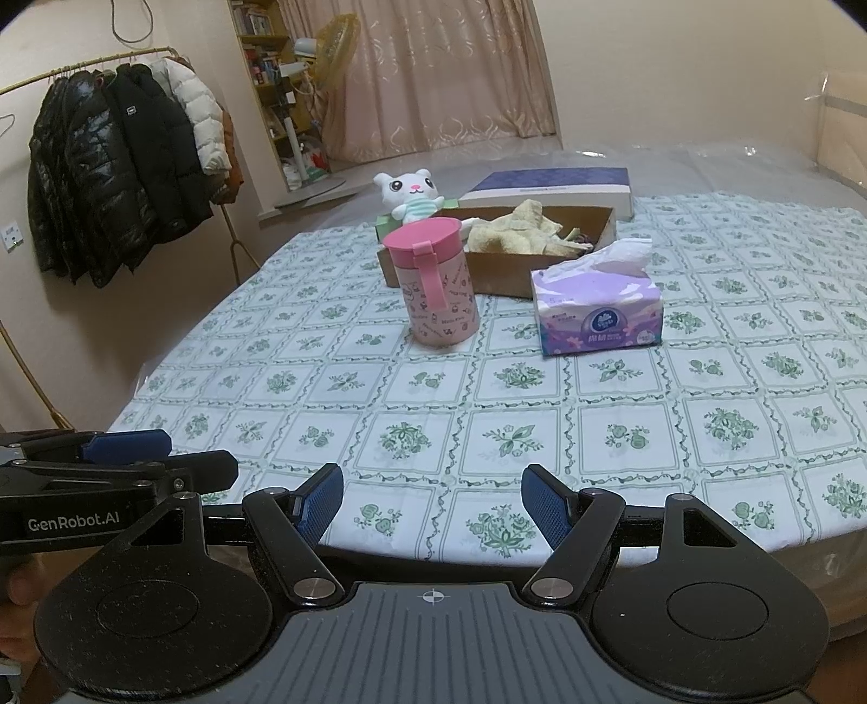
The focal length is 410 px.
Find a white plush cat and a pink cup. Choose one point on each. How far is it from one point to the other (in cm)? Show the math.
White plush cat: at (411, 196), depth ≈ 77.5 cm
Pink cup: at (426, 250), depth ≈ 41.4 cm
Offset in the image plane ≈ 23.6 cm
Depth offset = 77.5 − 41.4 = 36.1 cm
Distance = √(offset in the image plane² + depth offset²) = √(23.6² + 36.1²) = 43.1 cm
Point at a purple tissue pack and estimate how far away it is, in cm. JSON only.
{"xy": [606, 306], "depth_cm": 37.7}
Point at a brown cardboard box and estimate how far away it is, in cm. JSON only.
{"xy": [501, 274], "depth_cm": 53.0}
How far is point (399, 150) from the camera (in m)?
2.197
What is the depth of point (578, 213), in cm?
61.4
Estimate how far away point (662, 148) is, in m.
1.172
